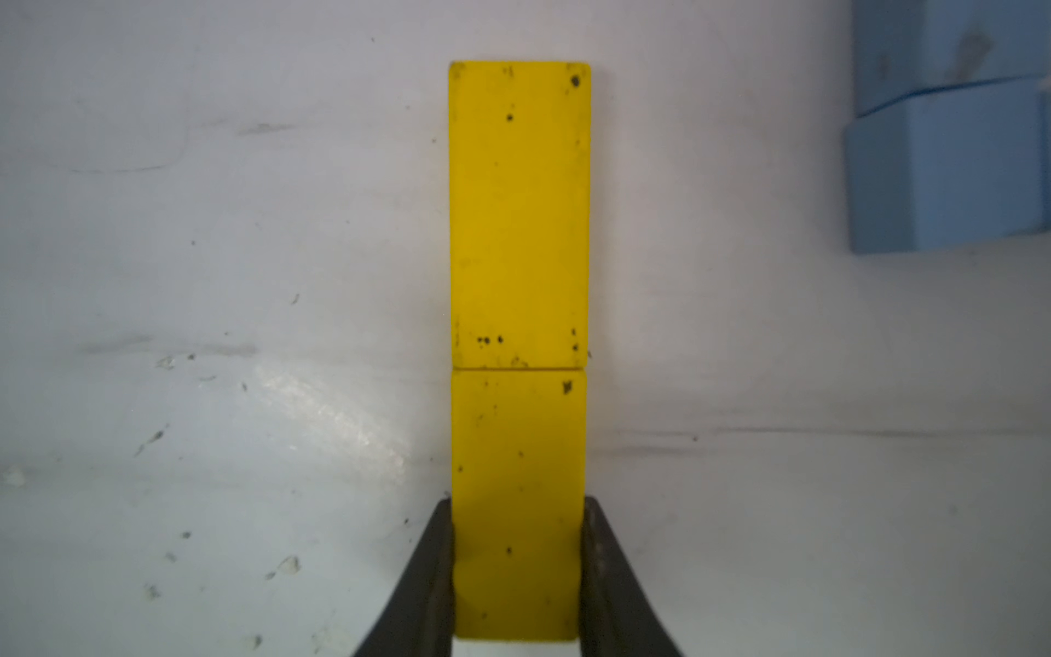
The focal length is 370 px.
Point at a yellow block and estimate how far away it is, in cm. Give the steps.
Location: (516, 411)
Endpoints: (452, 505), (582, 505)
Size in the image = 582 − 452 = 130 px
Physical size ≈ 2.9 cm
Depth = focal length × physical size ÷ size in the image = 370 × 2.9 ÷ 130 = 8.3 cm
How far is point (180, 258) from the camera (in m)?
0.090
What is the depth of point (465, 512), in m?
0.082
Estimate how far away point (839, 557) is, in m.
0.101
